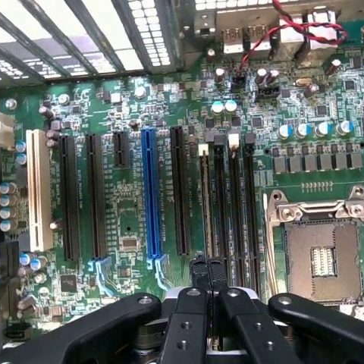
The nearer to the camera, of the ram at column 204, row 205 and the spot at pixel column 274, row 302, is the spot at pixel column 274, row 302.
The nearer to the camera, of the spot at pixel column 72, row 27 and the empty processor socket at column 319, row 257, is the spot at pixel column 72, row 27.
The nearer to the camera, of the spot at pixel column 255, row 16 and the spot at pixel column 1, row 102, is the spot at pixel column 255, row 16.
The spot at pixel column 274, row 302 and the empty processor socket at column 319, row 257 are 12 centimetres apart.
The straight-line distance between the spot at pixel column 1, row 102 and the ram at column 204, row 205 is 17 centimetres.
